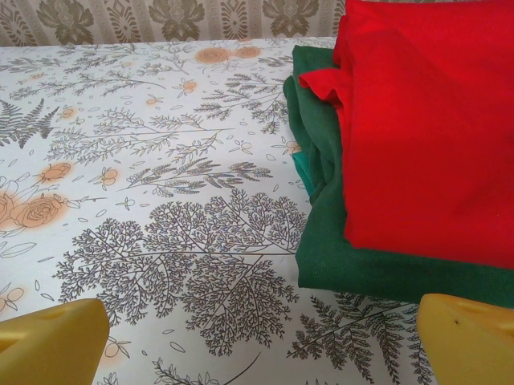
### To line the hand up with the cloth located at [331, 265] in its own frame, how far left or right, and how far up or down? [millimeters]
right: 33 / down: 21

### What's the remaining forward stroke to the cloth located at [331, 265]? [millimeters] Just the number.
49

